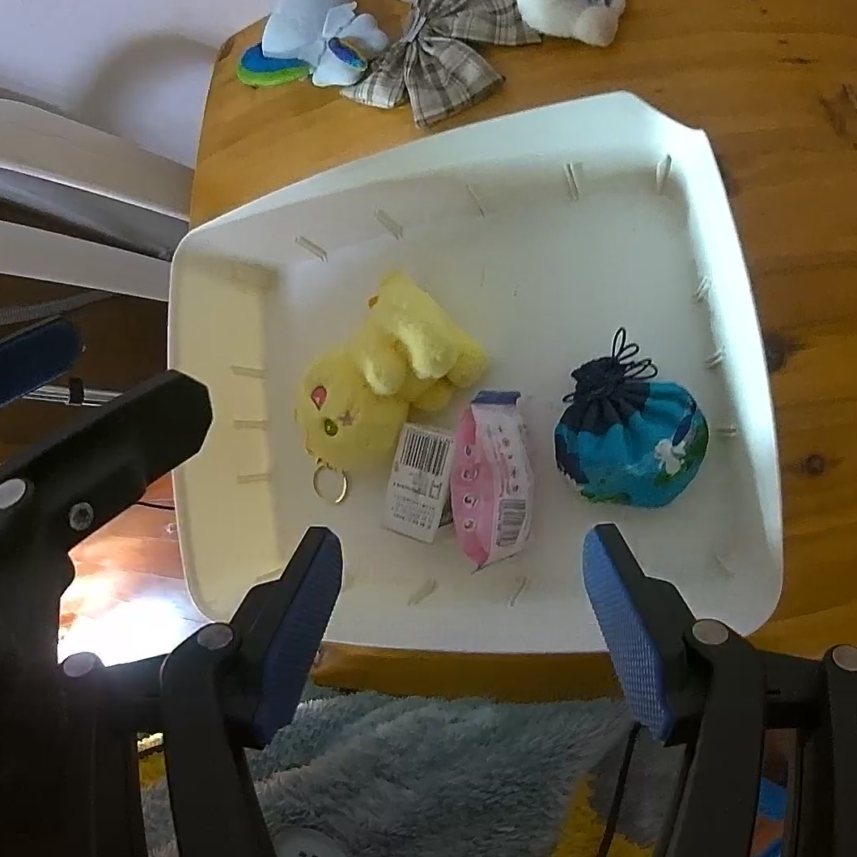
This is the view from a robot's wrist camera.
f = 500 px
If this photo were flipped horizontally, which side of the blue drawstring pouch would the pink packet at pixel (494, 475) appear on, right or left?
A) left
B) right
B
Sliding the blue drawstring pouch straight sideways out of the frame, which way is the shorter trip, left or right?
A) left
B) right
B
